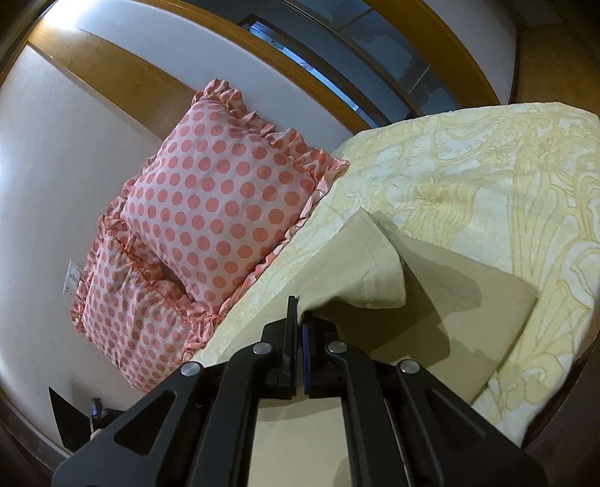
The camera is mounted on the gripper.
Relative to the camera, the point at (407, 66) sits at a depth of 107.9 cm.
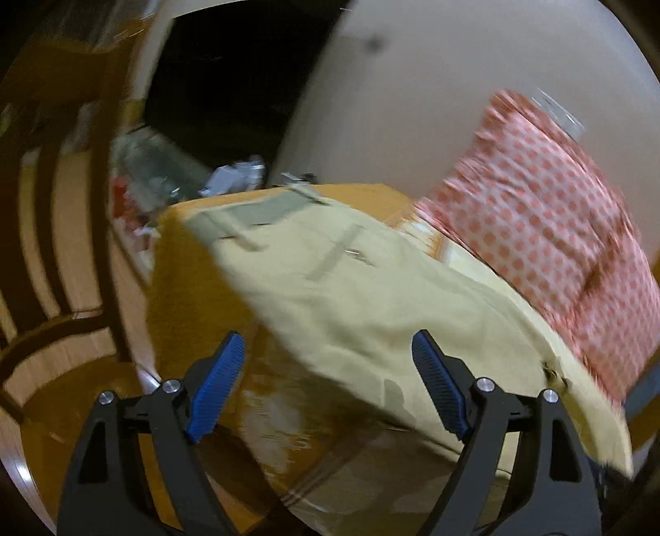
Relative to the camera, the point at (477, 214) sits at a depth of 47.1 cm.
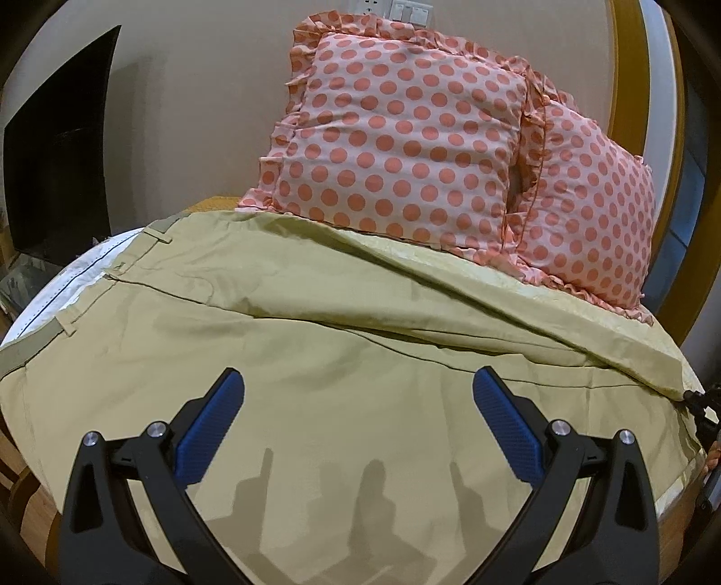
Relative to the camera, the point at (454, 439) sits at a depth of 15.7 cm.
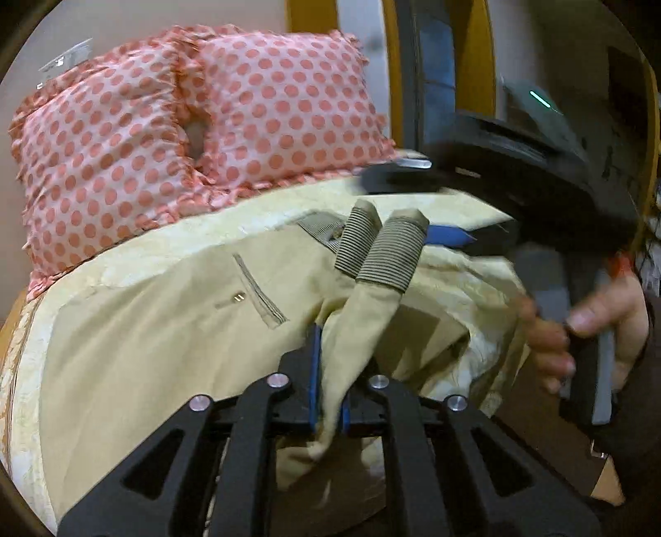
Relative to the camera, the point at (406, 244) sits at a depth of 9.3 cm.
